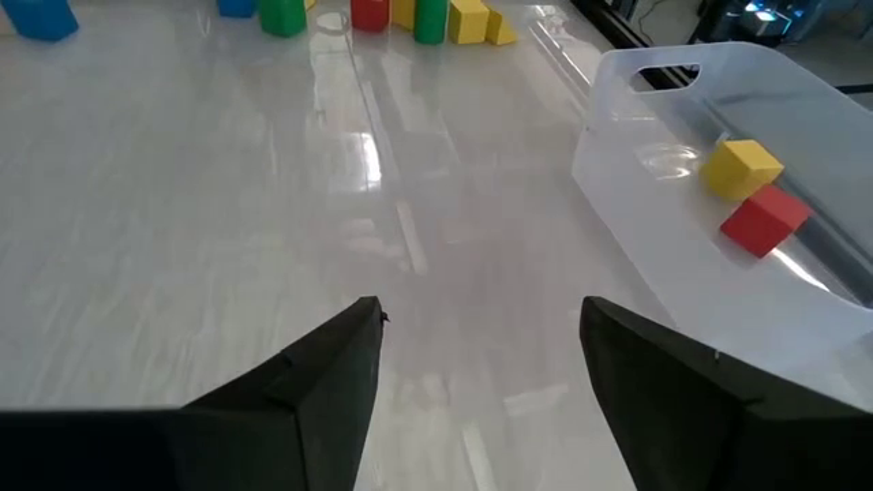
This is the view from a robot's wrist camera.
- If the camera image were accidentally flipped horizontally once, which side of the gripper would the red block near (771, 213) be on, right or left?
- left
- Is 'go right' good advice for getting the gripper to the red block near (771, 213), judging by the camera view?
- yes
